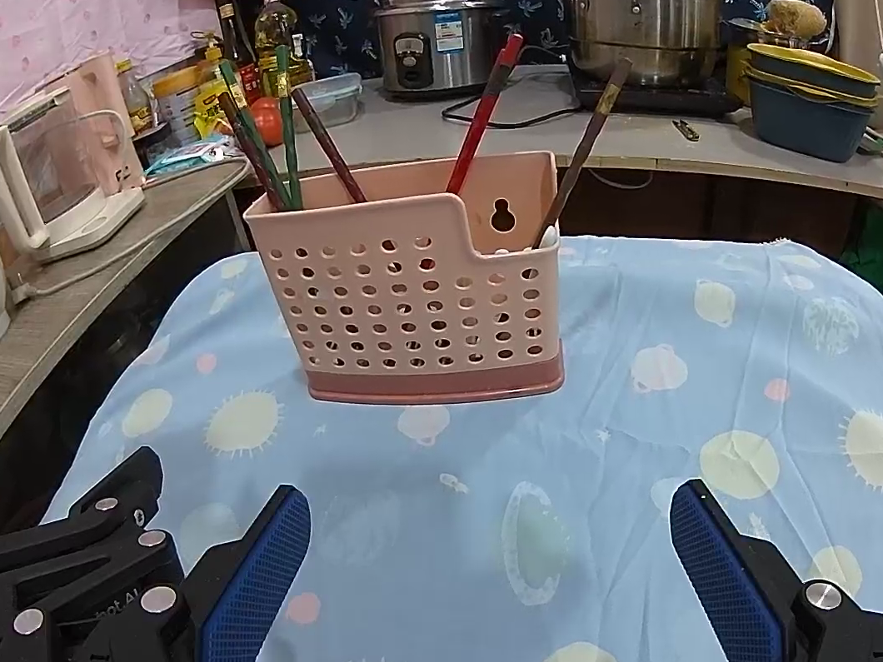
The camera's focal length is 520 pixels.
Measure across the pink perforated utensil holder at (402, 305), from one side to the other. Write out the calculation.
True span ≈ 15.9 cm
Opposite edges: (397, 164), (415, 403)
Apparent span = sqrt((415 - 397)^2 + (403 - 164)^2) = 240 px
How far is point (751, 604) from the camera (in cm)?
6.9
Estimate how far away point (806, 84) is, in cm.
53.8
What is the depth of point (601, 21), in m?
0.669
